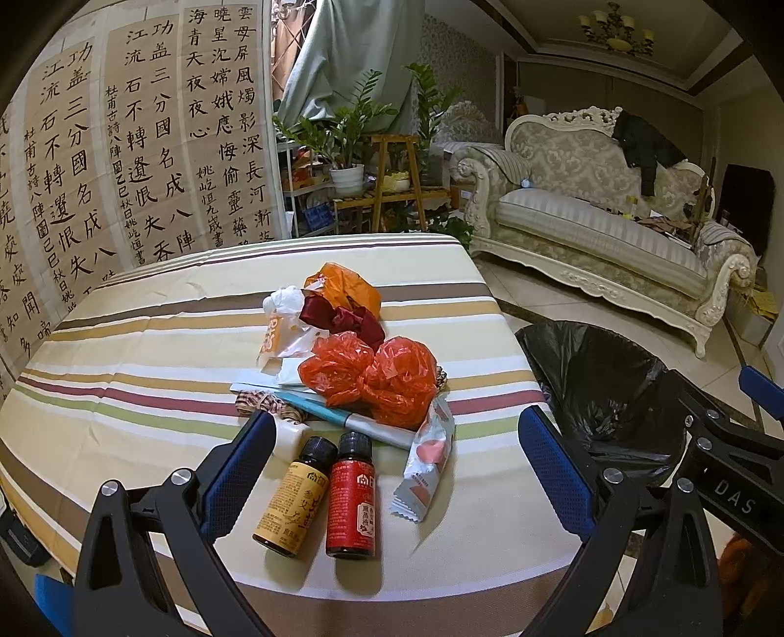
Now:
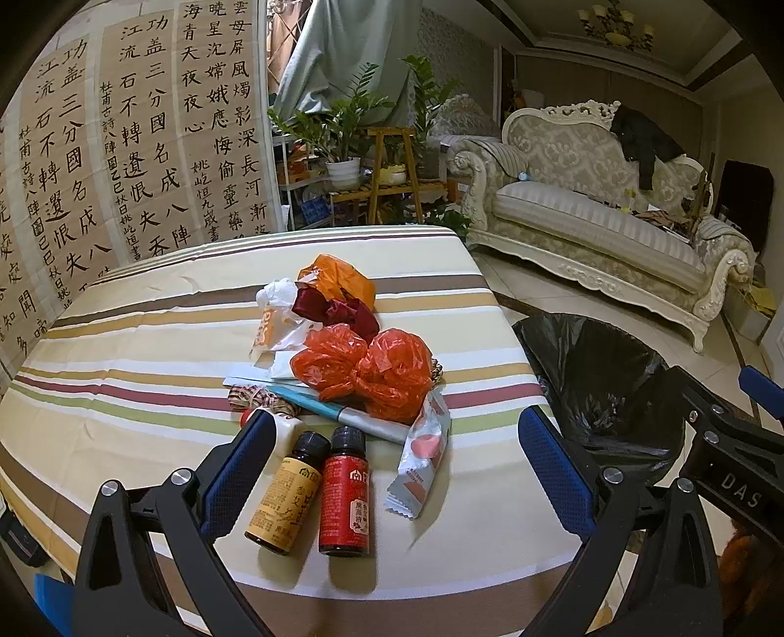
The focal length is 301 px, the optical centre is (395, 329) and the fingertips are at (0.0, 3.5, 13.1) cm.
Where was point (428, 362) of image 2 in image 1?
[433, 369]
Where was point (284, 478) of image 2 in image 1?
[292, 482]
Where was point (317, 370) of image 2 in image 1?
[324, 377]
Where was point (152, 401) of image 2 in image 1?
[159, 405]
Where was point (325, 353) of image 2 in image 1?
[332, 360]
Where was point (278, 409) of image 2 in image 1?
[285, 415]
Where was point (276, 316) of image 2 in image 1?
[283, 323]
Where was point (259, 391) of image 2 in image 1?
[266, 397]
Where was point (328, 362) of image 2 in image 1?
[335, 369]
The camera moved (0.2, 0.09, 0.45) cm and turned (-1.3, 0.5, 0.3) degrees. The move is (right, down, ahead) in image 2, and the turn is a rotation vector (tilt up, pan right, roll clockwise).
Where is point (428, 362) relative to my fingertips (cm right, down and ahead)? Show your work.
Same point in image 1: (433, 369)
Lens distortion: small
Without the rotation = (433, 369) rotated by (1.3, -0.5, -0.3) degrees = (430, 362)
Parallax in x = 430 − 428 = 2 px, too small to triangulate
Depth by eye ≈ 16.8 cm
Right of the camera = (x − centre x) × depth ÷ focal length = (428 − 395) × 16.8 ÷ 301 = 1.8 cm
Down from the camera = (y − centre y) × depth ÷ focal length = (362 − 329) × 16.8 ÷ 301 = 1.8 cm
Offset = (right, down, depth) − fingertips = (1.8, 1.8, 16.8) − (0.0, 3.5, 13.1) = (1.8, -1.7, 3.7) cm
Would closing now pinch that exact spot? no
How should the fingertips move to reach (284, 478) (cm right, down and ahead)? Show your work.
Same point in image 1: (292, 482)
Lens distortion: too large to triangulate
Depth by eye ≈ 12.9 cm
Right of the camera ≈ -5.5 cm
Down from the camera ≈ 7.4 cm
Offset = (right, down, depth) − fingertips = (-5.5, 7.4, 12.9) − (0.0, 3.5, 13.1) = (-5.5, 3.9, -0.2) cm
Would closing now pinch that exact spot? no
